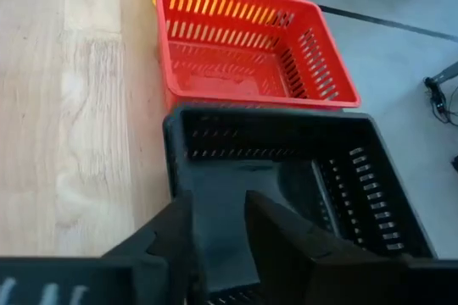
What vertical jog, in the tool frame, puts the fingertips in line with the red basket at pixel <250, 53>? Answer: 2.1 inches up.
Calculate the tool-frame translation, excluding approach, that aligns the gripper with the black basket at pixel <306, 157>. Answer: 3.2 inches right, 1.0 inches down.
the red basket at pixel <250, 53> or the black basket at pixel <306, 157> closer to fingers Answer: The black basket.
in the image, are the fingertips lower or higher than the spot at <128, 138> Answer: Lower.
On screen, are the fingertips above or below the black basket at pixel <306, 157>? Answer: Below.
